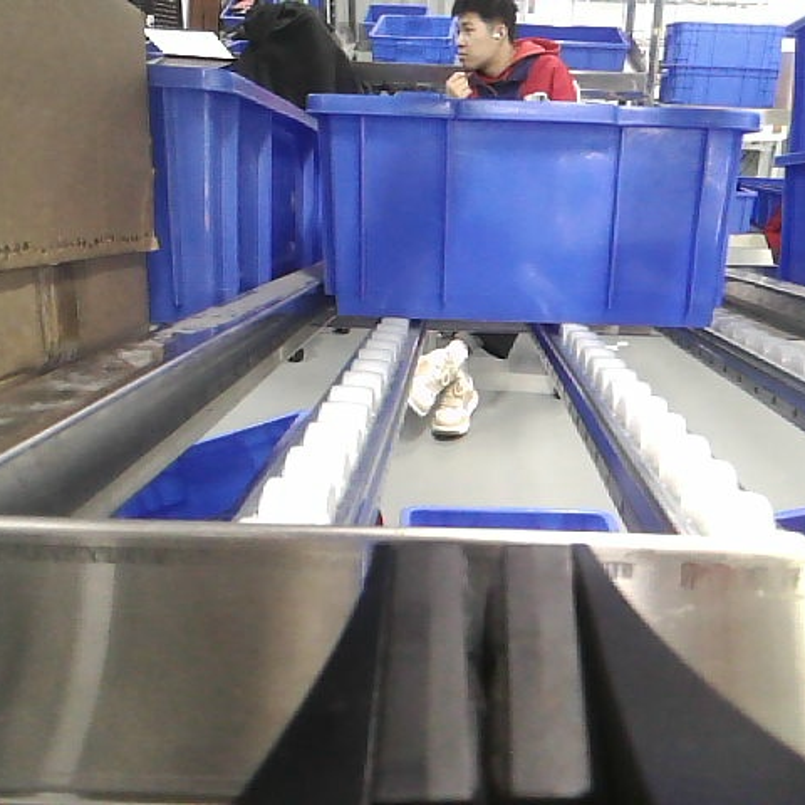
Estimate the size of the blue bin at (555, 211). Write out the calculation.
Physical span ≈ 32.1 cm
Edge pixels: (324, 201), (725, 220)
Apparent span = √((725 − 324)² + (220 − 201)²) = 401 px
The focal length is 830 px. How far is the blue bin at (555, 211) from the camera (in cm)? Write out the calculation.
Distance from the camera = focal length × physical span ÷ apparent span = 830 × 32.1 ÷ 401 = 66.4 cm
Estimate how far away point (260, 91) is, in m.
0.668
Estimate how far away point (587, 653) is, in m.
0.088
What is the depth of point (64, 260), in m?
0.443
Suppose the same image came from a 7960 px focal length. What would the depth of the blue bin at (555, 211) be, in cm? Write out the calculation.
Distance from the camera = focal length × physical span ÷ apparent span = 7960 × 32.1 ÷ 401 = 637.2 cm
